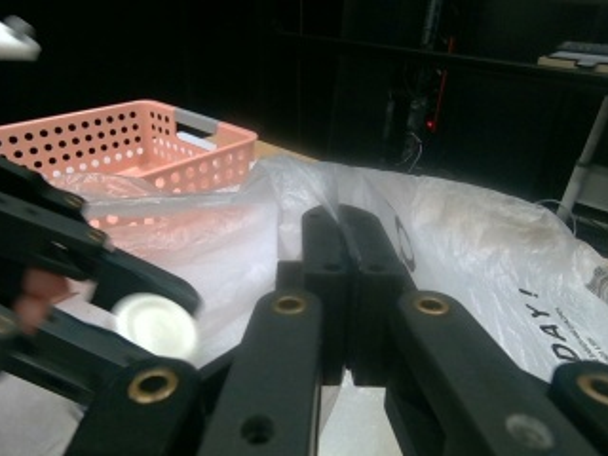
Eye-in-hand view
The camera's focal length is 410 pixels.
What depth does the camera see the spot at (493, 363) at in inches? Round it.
2
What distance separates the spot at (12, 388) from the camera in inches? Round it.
10
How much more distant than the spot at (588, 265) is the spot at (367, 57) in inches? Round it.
34
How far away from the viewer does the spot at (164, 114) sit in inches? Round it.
20
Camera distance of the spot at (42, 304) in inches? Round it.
6
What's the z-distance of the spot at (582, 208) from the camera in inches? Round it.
59
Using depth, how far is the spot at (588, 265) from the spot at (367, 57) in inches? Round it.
40
